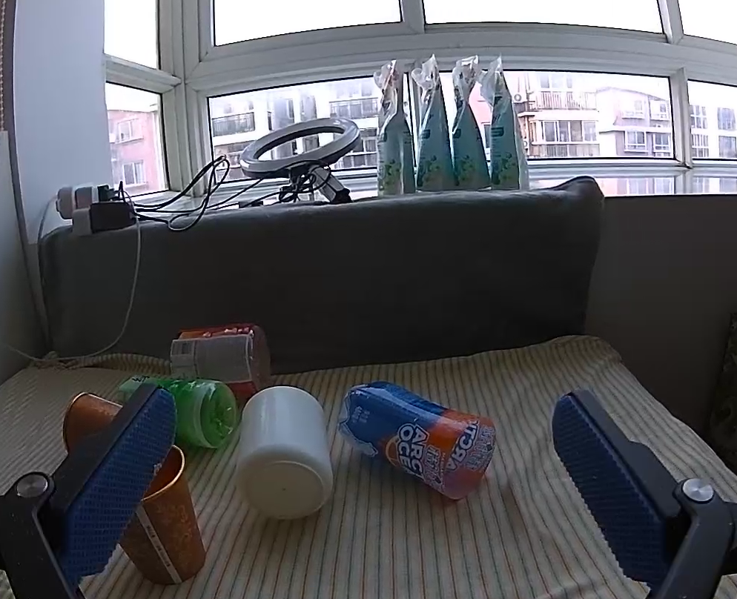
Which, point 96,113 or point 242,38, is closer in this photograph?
point 96,113

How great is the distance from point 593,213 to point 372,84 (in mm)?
949

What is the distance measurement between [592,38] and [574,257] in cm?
103.7

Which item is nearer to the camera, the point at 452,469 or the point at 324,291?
the point at 452,469

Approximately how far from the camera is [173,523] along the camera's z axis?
0.237 meters

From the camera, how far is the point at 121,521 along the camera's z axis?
7.8cm

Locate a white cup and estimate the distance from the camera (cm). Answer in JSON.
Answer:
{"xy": [284, 460], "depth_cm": 29.8}

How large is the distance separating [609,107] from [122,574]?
1591mm

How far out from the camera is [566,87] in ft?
4.023

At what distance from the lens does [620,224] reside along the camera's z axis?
1.786ft

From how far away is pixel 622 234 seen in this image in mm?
549

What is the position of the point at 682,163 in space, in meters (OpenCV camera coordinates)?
(1.065, -0.433, 1.226)

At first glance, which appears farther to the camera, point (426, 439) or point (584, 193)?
point (584, 193)

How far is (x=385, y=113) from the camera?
0.716 meters

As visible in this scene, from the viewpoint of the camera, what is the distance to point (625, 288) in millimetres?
573

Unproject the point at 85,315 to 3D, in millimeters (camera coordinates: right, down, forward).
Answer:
(-440, 33, 616)

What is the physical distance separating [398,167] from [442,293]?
0.825 ft

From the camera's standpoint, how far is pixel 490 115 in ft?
2.301
